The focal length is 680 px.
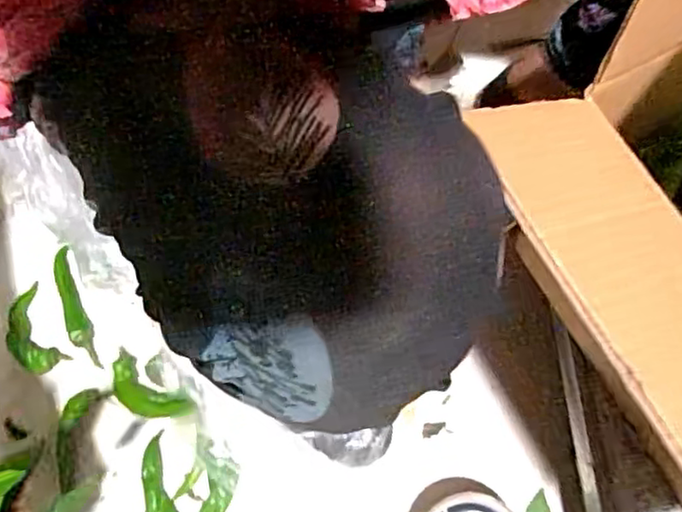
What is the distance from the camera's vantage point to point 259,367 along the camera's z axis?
0.189 m

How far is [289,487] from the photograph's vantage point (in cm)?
56.8

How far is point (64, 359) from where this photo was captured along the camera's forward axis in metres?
0.625

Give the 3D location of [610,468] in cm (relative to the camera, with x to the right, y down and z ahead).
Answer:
(18.4, 14.5, 46.8)

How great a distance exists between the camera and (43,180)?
548 mm

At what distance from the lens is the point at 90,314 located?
0.633 m

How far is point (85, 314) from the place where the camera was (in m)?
0.632

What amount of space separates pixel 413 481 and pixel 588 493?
142 mm

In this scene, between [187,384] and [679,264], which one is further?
[187,384]

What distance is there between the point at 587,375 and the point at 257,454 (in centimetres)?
27.3

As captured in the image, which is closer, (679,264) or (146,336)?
(679,264)

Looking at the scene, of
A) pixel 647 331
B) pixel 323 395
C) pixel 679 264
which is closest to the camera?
pixel 323 395

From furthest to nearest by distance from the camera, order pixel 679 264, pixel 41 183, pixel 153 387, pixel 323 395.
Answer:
pixel 153 387 > pixel 41 183 > pixel 679 264 > pixel 323 395

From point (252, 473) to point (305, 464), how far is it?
0.045 metres

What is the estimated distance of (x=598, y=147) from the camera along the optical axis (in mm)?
329

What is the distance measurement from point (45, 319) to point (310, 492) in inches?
11.71

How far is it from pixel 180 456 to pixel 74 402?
0.103 metres

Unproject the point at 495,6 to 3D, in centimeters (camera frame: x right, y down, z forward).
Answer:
(10.0, -16.2, 44.1)

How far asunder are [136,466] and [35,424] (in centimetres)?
10.7

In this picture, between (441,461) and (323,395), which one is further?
(441,461)

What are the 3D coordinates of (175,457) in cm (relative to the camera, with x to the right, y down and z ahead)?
(-14.1, 17.2, 58.3)

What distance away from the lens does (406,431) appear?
57.9 centimetres

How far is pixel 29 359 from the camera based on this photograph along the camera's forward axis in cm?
60.8
